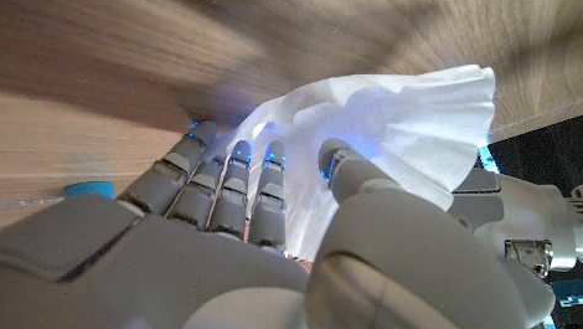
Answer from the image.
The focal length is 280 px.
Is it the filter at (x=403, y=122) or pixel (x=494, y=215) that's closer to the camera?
The filter at (x=403, y=122)
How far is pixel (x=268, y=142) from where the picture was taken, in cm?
15.9 centimetres
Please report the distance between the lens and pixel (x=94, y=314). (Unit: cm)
4.7 centimetres
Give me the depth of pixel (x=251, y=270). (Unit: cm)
6.3 centimetres
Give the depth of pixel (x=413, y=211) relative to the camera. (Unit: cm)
6.8 centimetres
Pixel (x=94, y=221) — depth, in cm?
5.9 centimetres
